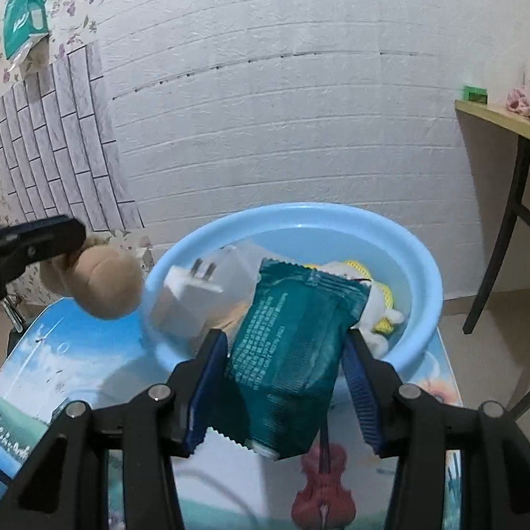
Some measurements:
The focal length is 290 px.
(1) From the camera, how far is the blue basin at (422, 271)?
Solution: 224 millimetres
(2) Determine the physical width of the teal snack packet at (293, 347).
Solution: 42 millimetres
(3) Report the point-to-point distance between the yellow-and-white knitted toy at (377, 297) and the blue basin at (422, 271).
Solution: 45 millimetres
(4) Which one is less deep in the scene, the teal snack packet at (293, 347) or the white plug adapter at (192, 292)?
Solution: the teal snack packet
